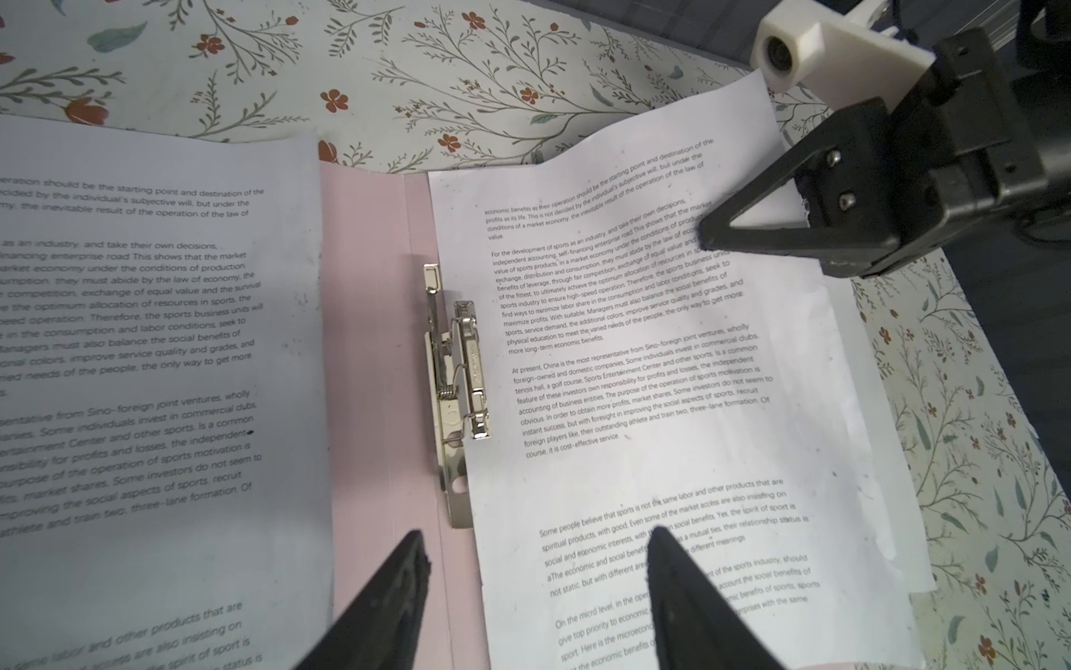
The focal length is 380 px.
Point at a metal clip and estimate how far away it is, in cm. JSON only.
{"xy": [448, 364], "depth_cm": 20.3}
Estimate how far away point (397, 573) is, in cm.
7.7
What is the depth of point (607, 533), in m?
0.200
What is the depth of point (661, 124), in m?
0.228
